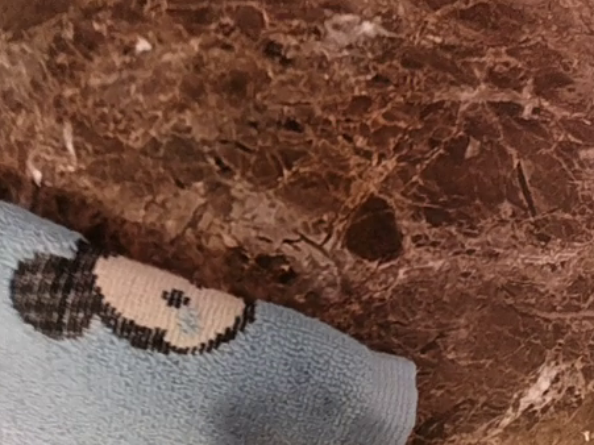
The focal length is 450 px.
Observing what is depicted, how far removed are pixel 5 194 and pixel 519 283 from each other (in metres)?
0.150

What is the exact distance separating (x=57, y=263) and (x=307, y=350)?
62 millimetres

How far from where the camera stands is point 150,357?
0.098 m

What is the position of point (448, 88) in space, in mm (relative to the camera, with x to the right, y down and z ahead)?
(42, -38, 118)

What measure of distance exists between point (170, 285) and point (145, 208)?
0.076 ft

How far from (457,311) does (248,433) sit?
6.6 cm

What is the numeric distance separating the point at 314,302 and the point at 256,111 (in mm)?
51

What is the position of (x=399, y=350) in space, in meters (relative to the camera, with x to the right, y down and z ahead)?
(0.029, 0.035, 0.120)

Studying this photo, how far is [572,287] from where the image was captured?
12.5cm

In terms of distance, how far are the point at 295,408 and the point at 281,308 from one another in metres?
0.025

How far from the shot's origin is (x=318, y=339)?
0.103 metres

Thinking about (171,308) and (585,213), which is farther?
(585,213)

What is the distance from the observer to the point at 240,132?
11.3 centimetres

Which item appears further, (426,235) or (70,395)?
(426,235)

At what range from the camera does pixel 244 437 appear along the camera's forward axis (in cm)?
10.3

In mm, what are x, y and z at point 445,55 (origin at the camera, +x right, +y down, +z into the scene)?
(42, -47, 118)

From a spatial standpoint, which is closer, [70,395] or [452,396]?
[70,395]

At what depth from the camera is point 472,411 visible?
0.405 ft

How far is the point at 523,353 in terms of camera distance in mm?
124

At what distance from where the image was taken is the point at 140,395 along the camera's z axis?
10.0 centimetres

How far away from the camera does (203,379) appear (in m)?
0.100
